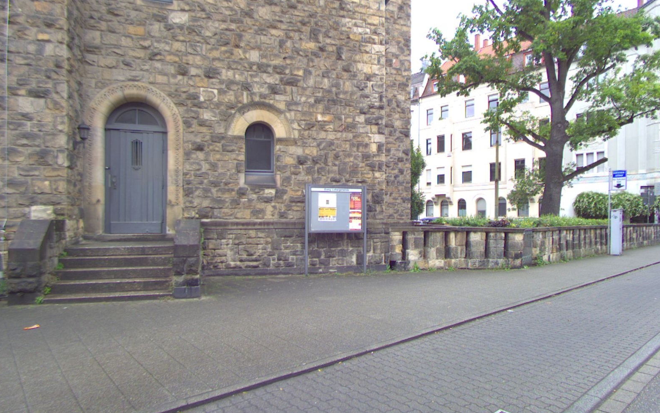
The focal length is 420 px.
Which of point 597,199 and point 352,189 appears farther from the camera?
point 597,199

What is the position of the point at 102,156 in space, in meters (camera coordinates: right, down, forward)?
(-4.68, -0.99, 8.67)

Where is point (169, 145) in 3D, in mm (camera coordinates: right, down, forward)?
(-3397, -1255, 8950)

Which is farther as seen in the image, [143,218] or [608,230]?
[608,230]

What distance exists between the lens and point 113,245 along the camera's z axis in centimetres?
839

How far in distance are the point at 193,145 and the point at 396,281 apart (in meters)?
5.14

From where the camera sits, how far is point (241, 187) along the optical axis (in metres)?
9.30

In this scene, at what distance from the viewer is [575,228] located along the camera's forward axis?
14213 millimetres

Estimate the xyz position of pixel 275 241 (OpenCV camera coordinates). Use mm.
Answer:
(-1220, 753, 9377)

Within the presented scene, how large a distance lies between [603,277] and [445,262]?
3.64m

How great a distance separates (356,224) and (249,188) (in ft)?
8.41

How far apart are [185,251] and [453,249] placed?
22.3 ft

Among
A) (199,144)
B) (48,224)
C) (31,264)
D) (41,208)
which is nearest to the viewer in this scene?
(31,264)

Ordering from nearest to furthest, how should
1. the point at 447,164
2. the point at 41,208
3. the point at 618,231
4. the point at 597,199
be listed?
the point at 41,208
the point at 618,231
the point at 597,199
the point at 447,164

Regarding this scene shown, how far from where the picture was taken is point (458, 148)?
48.0 meters

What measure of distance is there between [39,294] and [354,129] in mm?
6954

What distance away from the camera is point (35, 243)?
20.5 feet

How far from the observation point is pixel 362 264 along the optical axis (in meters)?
10.0

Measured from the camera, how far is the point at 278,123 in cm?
961

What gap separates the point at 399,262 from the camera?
10230 millimetres

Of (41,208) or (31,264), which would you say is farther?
(41,208)

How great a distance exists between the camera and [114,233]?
8.73 metres

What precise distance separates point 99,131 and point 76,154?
786 mm
